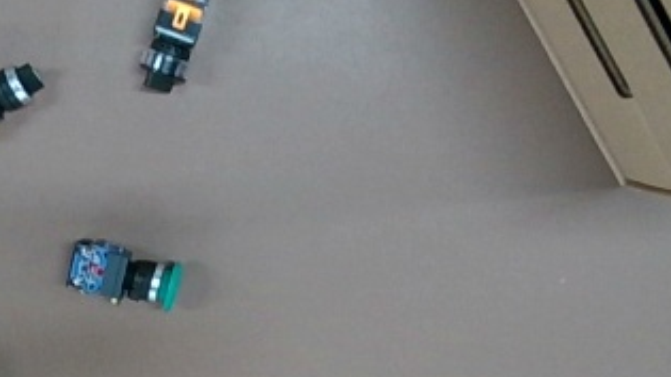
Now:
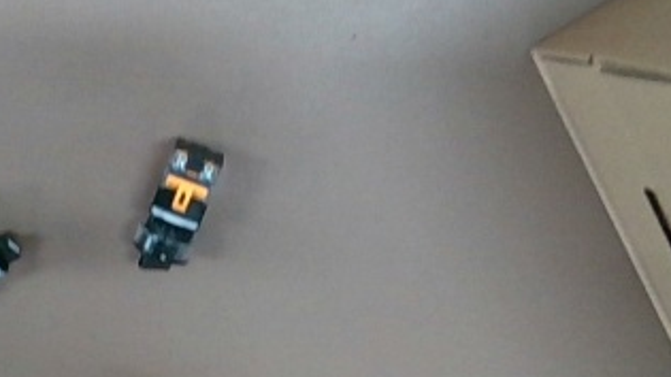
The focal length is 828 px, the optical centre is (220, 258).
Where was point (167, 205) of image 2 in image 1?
[168, 25]
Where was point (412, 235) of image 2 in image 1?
[374, 57]
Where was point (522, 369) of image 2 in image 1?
[475, 176]
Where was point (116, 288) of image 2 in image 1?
[125, 112]
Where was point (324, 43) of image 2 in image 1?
out of view
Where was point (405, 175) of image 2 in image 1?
[365, 5]
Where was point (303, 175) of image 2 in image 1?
[280, 8]
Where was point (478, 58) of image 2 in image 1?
out of view
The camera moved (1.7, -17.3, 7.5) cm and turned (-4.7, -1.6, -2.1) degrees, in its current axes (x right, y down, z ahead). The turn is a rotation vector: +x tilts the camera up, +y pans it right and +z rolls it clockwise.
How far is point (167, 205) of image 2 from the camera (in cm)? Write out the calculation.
Match in image 1: (168, 25)
Lens distortion: small
Without the rotation = (168, 25) rotated by (4.7, 1.6, 2.1) degrees = (200, -51)
Disparity in y = -51 - 205 = -256 px
Pixels from centre = -51 - 258 = -309 px
Depth = (focal length * move down - pixels from centre * move ahead) / disparity = (828 * (-17.3) - (-309) * 7.5) / (-256) = (-14324.4 - (-2317.5)) / (-256) = -12006.9 / (-256) = 46.9 cm
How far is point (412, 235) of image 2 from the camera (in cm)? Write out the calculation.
Match in image 1: (374, 57)
Lens distortion: small
Without the rotation = (374, 57) rotated by (4.7, 1.6, 2.1) degrees = (411, -12)
Disparity in y = -12 - 235 = -247 px
Pixels from centre = -12 - 258 = -270 px
Depth = (focal length * move down - pixels from centre * move ahead) / disparity = (828 * (-17.3) - (-270) * 7.5) / (-247) = (-14324.4 - (-2025)) / (-247) = -12299.4 / (-247) = 49.8 cm
